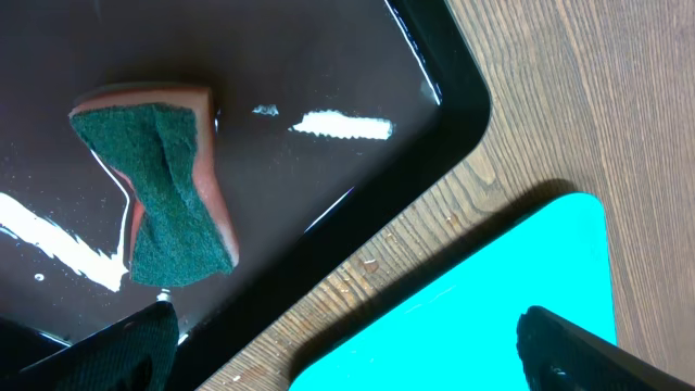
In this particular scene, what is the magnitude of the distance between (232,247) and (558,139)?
0.799 feet

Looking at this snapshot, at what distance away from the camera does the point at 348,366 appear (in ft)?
0.934

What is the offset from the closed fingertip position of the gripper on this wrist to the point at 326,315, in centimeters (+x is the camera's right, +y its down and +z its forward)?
(-1.6, 5.3, 16.3)

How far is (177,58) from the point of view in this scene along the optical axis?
160mm

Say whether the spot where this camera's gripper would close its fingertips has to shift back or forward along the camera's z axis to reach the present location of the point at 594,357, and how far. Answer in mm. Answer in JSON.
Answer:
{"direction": "back", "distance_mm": 28}

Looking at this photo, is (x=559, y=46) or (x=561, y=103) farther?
(x=561, y=103)

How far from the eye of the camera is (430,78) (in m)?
0.203

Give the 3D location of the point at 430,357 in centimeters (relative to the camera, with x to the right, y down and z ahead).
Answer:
(7.3, 14.5, 31.6)

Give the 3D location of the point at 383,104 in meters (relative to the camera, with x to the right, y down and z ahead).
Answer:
(0.020, -0.052, 0.201)

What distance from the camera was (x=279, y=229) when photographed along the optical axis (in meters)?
0.212

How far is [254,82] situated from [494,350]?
331mm

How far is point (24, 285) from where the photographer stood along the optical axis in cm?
17.8

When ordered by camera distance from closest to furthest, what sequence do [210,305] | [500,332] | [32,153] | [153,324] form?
[153,324], [32,153], [210,305], [500,332]

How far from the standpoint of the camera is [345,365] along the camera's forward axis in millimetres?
283

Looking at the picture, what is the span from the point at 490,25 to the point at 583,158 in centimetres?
14.6

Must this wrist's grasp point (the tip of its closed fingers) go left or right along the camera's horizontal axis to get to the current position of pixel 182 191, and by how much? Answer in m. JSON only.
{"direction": "left", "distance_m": 0.074}

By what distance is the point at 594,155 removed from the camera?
0.285 m

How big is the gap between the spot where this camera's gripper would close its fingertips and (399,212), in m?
0.101

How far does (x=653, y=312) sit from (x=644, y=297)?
0.046m

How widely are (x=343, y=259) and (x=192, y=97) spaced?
0.352 ft

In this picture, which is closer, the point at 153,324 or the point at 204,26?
the point at 153,324

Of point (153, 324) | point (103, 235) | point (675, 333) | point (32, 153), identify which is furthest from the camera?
point (675, 333)

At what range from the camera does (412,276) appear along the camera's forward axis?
0.890ft

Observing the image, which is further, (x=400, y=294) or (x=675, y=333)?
(x=675, y=333)

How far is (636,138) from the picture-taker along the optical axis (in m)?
0.295

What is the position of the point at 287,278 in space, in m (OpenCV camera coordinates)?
(-0.036, 0.048, 0.206)

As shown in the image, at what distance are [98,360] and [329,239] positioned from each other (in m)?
0.145
